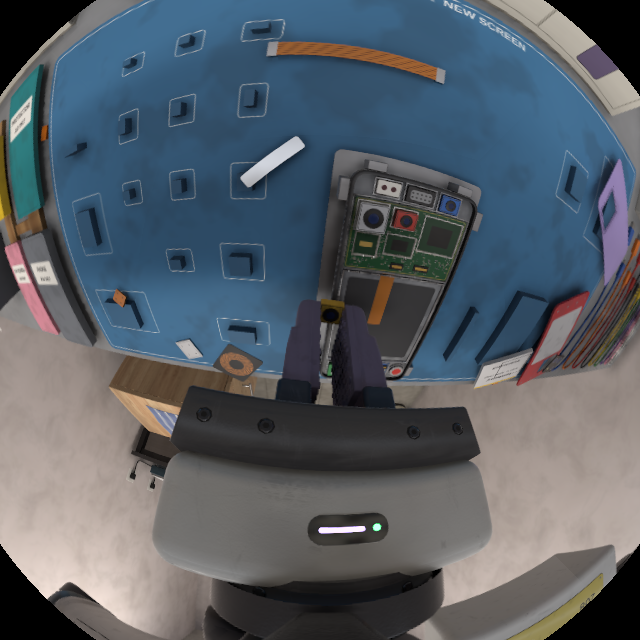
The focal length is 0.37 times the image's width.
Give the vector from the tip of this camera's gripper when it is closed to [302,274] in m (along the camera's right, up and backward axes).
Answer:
(-0.015, 0.036, -0.026)

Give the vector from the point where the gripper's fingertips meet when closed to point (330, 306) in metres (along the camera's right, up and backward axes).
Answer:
(0.002, 0.012, 0.013)

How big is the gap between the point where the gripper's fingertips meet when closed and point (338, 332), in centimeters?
1.0

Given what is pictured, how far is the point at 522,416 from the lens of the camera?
67.8 cm

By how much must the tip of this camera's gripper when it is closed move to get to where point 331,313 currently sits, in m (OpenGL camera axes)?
(0.002, 0.009, 0.012)

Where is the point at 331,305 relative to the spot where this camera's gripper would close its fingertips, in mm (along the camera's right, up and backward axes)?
(2, 13, 14)

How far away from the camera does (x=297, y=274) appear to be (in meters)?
0.16

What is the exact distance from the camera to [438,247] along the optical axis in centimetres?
12.3

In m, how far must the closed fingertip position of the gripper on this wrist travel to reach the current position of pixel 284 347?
0.08

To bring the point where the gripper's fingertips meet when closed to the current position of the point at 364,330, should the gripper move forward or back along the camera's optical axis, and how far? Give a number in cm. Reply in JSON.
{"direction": "back", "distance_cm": 2.6}

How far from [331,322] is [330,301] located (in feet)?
0.04

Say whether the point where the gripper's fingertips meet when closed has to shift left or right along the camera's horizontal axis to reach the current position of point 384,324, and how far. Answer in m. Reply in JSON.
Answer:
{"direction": "right", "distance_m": 0.042}

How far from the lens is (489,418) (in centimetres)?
88.6

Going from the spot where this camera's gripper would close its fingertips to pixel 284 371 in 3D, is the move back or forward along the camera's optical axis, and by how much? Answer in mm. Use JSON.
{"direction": "back", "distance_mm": 50}

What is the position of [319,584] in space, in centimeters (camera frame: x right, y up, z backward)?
(0.0, -5.5, -2.6)

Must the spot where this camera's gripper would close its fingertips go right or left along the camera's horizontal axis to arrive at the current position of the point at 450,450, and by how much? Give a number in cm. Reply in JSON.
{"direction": "right", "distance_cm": 3.7}

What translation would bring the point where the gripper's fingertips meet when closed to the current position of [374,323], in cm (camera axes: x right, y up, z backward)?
(3.5, 0.3, -3.1)

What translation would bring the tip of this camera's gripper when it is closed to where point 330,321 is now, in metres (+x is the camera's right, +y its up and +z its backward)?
(0.002, 0.005, 0.008)
